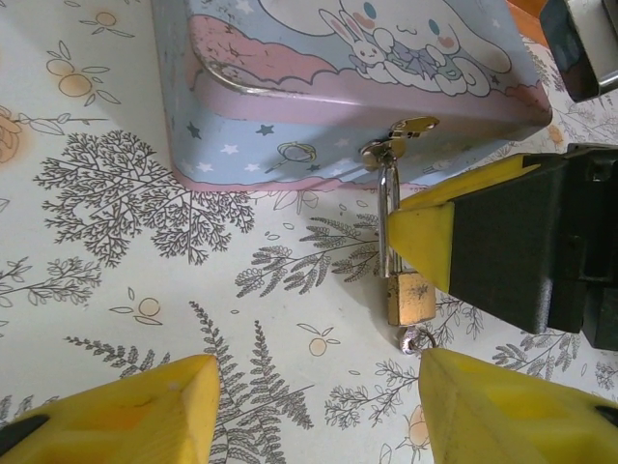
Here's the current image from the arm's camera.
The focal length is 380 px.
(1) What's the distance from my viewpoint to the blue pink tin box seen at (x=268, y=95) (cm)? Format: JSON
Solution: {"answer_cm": 11.0}
